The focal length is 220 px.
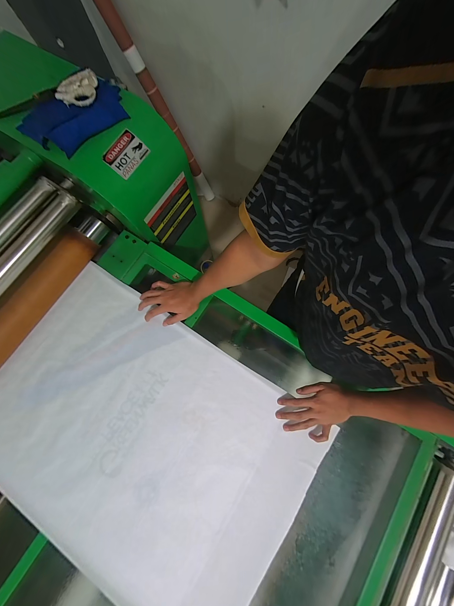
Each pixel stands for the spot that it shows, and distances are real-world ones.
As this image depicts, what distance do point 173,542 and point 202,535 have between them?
0.232ft

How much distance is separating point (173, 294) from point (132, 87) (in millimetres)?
1131

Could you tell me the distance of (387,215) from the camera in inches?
6.63

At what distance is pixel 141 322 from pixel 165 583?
0.616 metres

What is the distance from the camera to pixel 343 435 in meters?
0.598

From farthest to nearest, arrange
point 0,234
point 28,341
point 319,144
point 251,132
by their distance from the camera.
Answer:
1. point 251,132
2. point 28,341
3. point 0,234
4. point 319,144

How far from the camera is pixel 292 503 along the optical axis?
0.575 m

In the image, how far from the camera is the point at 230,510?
1.880 feet

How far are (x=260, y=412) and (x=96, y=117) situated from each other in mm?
862

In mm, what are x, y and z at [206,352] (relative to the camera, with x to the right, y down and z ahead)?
(-59, 138, 648)

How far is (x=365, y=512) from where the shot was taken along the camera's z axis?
0.578m

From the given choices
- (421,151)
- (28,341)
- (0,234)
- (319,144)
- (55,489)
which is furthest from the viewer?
(28,341)

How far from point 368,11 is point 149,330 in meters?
1.068

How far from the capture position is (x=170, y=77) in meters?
0.876

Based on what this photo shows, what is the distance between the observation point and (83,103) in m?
0.492

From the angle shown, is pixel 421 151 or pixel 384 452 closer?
pixel 421 151

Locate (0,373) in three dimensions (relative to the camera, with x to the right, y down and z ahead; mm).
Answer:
(-642, 192, 646)

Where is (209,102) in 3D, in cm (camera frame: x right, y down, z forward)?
(-8.2, -98.4, 100.0)

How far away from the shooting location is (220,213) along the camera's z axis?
1726mm

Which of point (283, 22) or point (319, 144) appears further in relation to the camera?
point (283, 22)

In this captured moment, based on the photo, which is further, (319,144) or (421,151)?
(319,144)

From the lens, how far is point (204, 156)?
4.080 ft

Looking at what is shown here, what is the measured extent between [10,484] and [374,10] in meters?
1.576
